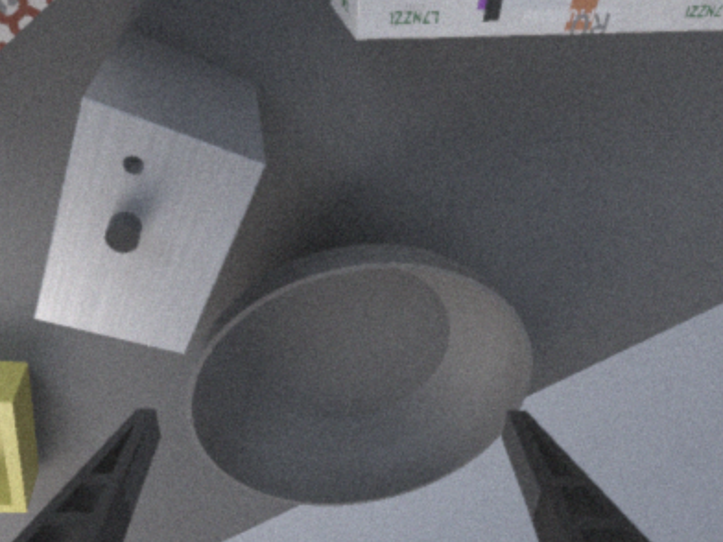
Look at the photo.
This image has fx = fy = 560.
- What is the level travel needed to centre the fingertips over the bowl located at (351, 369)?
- Approximately 3.1 inches.
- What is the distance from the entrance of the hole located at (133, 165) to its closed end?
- Approximately 0.3 inches.
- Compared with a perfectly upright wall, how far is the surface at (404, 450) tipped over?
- Approximately 31 deg.
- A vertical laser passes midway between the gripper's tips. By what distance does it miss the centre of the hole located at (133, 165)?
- Approximately 3.1 inches.
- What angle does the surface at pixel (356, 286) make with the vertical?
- Approximately 90 deg.
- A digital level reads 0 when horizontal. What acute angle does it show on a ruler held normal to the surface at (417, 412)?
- Approximately 51 deg.
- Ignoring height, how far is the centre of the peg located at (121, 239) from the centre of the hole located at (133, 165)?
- Approximately 0.7 inches.
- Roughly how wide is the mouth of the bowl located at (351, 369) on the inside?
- Approximately 6.2 inches.
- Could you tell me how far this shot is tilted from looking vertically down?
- Approximately 37 deg.
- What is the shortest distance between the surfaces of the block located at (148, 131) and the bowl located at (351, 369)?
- Approximately 0.7 inches.
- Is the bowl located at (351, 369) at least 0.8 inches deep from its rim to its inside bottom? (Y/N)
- Y.
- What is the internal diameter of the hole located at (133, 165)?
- Approximately 0.2 inches.
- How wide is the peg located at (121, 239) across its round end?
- Approximately 0.4 inches.
